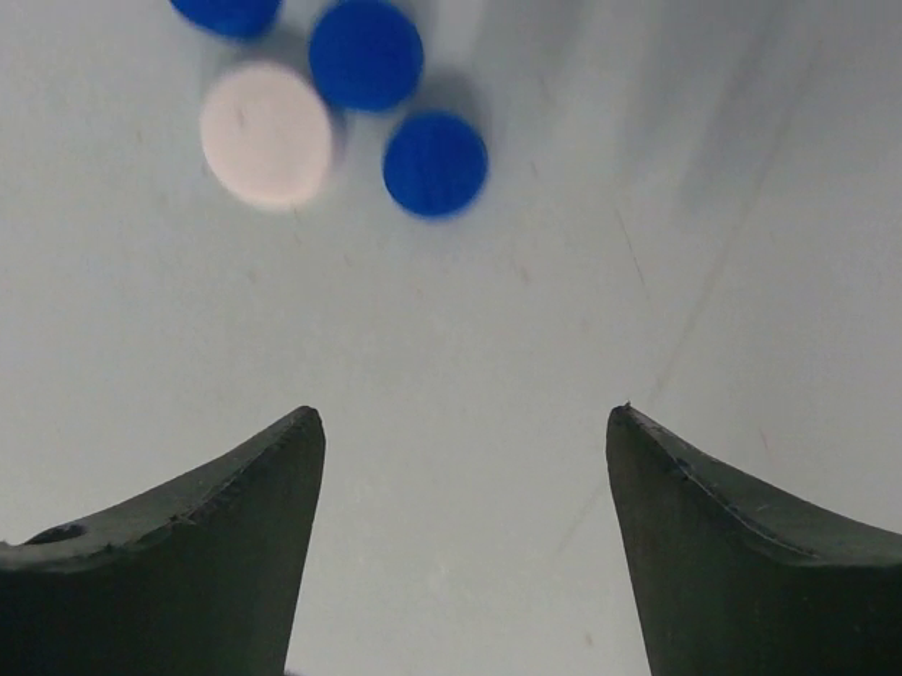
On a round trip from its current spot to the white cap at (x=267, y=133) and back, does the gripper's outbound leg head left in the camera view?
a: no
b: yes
b: yes
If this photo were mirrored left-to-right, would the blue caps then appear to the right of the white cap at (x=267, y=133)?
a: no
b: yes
a: no
